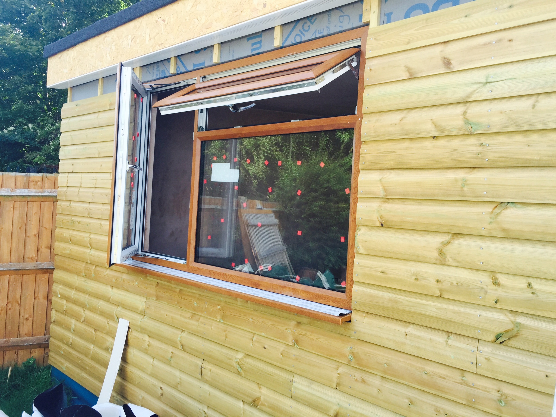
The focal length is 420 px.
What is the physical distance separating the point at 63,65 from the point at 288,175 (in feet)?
11.5

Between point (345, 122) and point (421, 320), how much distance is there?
3.75 feet

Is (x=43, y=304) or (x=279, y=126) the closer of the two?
(x=279, y=126)

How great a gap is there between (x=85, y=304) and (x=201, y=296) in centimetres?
191

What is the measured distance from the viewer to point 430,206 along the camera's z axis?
6.57 ft

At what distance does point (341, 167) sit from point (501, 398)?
4.54 ft

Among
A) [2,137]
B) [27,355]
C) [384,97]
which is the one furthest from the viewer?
[2,137]

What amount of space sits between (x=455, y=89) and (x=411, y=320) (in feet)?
3.66

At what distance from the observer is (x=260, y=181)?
9.64 ft

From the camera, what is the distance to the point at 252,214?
9.78 ft

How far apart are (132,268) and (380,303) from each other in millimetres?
2300

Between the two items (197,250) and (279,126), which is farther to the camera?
(197,250)

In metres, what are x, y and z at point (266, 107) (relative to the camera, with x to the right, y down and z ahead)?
(-0.09, -0.75, 3.10)

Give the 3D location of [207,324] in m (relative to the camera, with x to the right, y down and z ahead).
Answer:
(-0.53, 0.87, 3.12)

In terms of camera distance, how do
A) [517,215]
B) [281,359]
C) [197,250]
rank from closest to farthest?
[517,215]
[281,359]
[197,250]

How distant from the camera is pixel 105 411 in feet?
10.5

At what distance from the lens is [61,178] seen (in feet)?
16.1

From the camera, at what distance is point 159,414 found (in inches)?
136

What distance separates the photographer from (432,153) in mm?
2006

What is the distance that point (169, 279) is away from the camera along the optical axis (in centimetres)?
328

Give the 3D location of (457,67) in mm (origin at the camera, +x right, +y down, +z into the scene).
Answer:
(836, -658, 1955)

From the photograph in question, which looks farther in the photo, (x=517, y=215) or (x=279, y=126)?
(x=279, y=126)

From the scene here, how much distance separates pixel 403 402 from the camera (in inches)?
81.2
